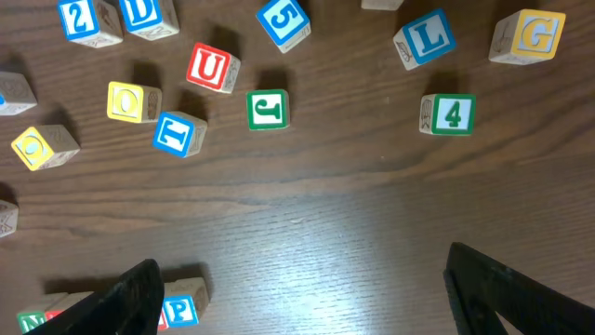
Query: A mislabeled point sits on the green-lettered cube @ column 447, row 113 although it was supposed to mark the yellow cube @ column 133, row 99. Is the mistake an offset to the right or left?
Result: Right
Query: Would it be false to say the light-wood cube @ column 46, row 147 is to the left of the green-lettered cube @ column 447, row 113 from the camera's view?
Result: No
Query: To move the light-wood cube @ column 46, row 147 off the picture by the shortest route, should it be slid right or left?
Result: Left
